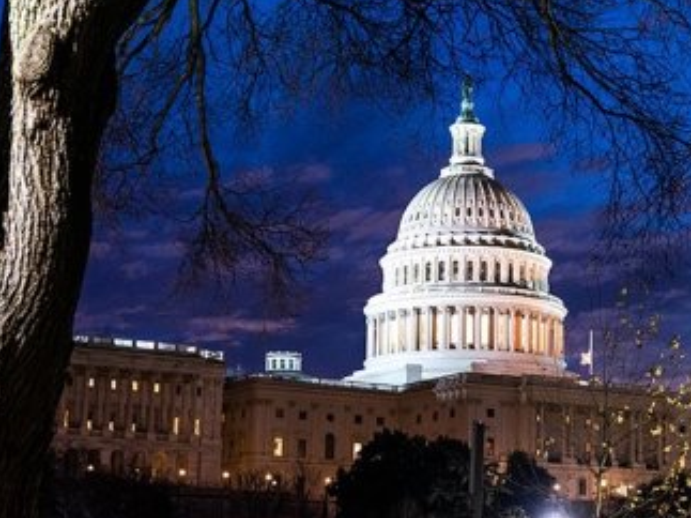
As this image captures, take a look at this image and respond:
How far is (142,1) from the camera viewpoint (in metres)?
5.66

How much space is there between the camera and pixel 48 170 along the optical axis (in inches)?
199

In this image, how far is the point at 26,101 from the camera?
16.6ft

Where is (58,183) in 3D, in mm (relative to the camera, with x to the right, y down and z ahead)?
(-1052, -281, 5069)

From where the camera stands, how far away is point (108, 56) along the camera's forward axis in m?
5.40

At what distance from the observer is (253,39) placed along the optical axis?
10050 millimetres

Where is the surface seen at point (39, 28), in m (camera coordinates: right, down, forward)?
(-1.13, -0.85, 5.09)

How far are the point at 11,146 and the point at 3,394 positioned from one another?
0.96 m

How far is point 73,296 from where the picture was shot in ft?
16.9

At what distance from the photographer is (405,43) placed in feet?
29.7

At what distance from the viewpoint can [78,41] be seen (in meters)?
5.16

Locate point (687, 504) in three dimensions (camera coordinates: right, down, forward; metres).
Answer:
(13.09, 9.39, 50.80)

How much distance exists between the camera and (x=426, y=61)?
9.08 meters

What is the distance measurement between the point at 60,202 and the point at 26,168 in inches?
7.0

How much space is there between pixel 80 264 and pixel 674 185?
12.6 feet
